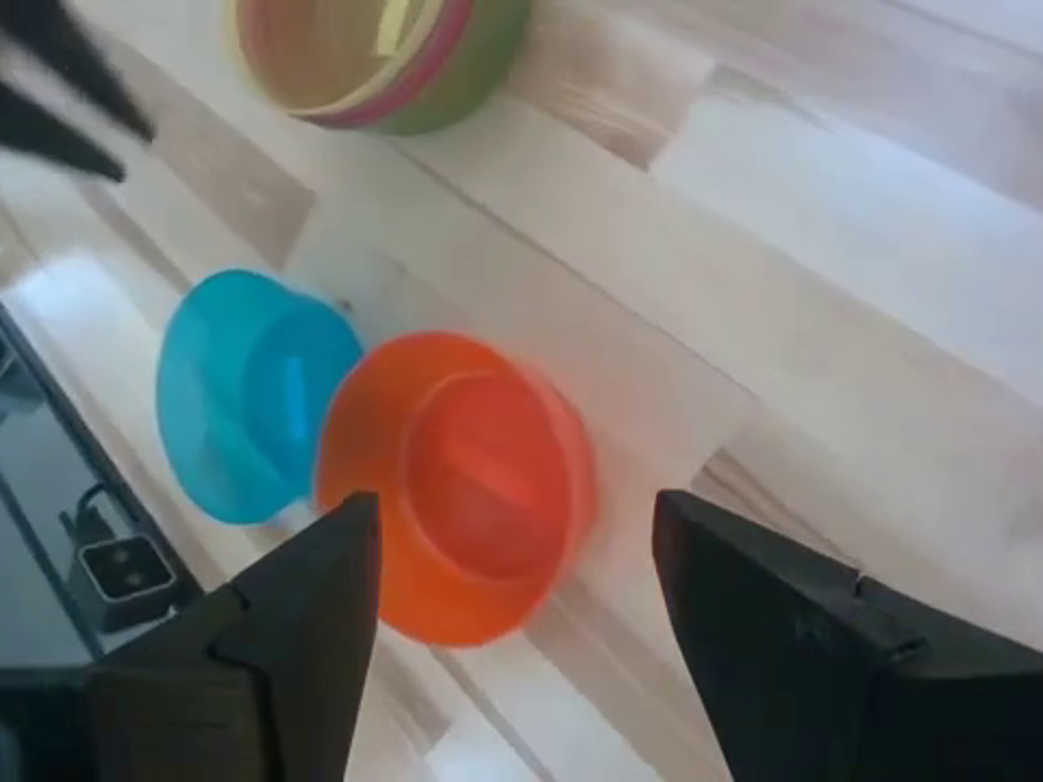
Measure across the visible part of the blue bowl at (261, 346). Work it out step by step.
Real size ≈ 11.9 cm
Edges: (202, 506), (285, 287)
Apparent size = √((285 − 202)² + (506 − 287)²) = 234 px
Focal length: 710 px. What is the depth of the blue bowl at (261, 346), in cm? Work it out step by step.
Depth = focal length × real size ÷ apparent size = 710 × 11.9 ÷ 234 = 36.1 cm
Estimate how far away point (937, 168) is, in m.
0.210
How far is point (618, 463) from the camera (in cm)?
26.8
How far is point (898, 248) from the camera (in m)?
0.216
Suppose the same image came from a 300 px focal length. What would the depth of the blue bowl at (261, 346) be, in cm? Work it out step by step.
Depth = focal length × real size ÷ apparent size = 300 × 11.9 ÷ 234 = 15.3 cm
